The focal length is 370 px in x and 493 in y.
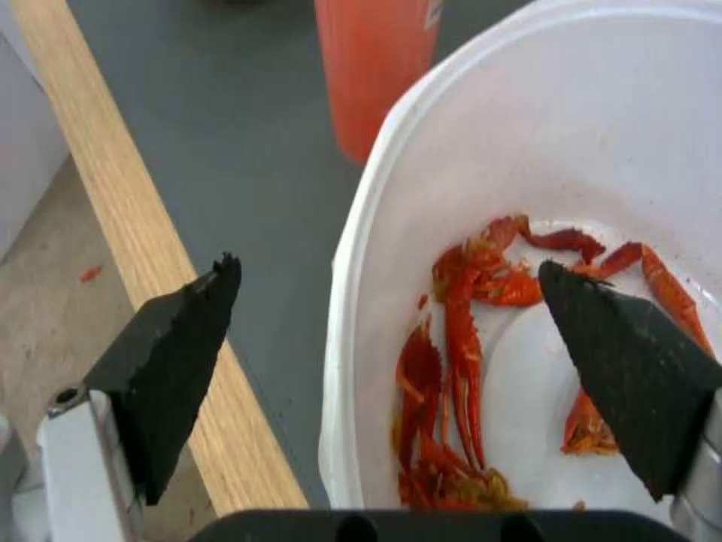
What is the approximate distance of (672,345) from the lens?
3.15 inches

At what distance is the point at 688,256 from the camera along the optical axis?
0.192 meters

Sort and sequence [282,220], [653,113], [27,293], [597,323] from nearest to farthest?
[597,323]
[653,113]
[282,220]
[27,293]

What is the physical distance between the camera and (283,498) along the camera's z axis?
0.172 meters

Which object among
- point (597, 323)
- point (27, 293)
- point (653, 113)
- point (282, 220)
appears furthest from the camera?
point (27, 293)

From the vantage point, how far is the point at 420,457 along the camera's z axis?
0.173 metres

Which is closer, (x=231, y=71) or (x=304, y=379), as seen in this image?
(x=304, y=379)

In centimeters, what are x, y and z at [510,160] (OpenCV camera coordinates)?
(7.5, -4.1, 18.4)

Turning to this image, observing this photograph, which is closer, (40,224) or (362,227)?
(362,227)

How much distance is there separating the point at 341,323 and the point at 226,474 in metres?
0.109

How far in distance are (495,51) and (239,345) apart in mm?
162

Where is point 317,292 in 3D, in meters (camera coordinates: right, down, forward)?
(-0.025, 0.010, 0.205)

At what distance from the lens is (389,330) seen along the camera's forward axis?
17.3 cm

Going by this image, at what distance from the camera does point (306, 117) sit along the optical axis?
0.806 ft

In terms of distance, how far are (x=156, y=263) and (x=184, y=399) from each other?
0.149m

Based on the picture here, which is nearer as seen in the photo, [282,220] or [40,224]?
[282,220]

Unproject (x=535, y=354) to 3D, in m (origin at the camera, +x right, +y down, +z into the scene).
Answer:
(0.090, 0.033, 0.191)

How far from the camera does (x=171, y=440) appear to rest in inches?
3.37

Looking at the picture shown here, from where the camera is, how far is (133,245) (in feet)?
0.722

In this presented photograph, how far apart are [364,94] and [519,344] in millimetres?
128

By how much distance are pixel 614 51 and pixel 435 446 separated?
0.493ft

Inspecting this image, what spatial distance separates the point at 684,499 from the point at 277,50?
28.1cm

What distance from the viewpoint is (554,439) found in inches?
6.95
